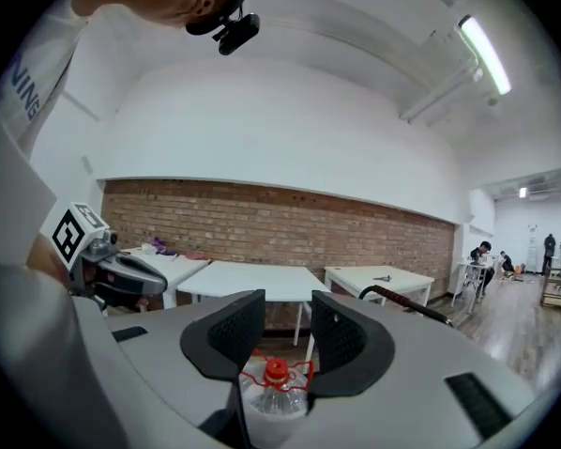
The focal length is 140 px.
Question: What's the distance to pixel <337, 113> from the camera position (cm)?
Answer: 117.9 centimetres

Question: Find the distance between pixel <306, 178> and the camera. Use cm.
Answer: 112.9 centimetres

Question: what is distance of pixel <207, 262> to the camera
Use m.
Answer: 1.092 metres

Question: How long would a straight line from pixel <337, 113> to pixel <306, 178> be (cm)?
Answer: 86.1 centimetres

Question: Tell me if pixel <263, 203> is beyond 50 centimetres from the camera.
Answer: Yes

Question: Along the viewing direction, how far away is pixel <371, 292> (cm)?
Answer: 69.0 centimetres

